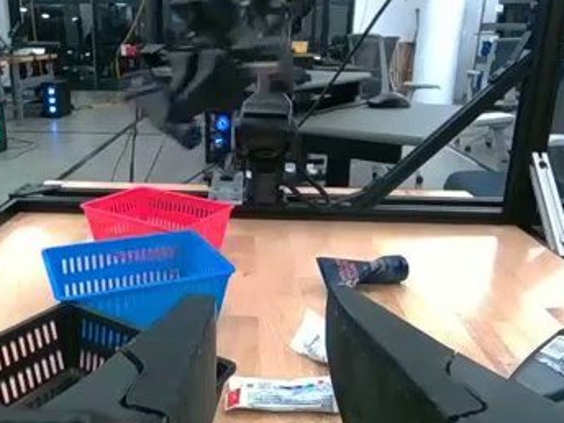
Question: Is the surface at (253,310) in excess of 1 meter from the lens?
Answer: nope

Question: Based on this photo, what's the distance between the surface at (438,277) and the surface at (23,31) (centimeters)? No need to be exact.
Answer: 501 centimeters

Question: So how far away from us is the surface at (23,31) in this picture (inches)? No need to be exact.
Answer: 180 inches

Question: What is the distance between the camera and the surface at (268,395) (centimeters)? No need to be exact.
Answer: 37 centimeters

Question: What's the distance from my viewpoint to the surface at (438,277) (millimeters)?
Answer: 606 millimeters

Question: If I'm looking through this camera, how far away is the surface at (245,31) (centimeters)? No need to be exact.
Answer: 53 centimeters

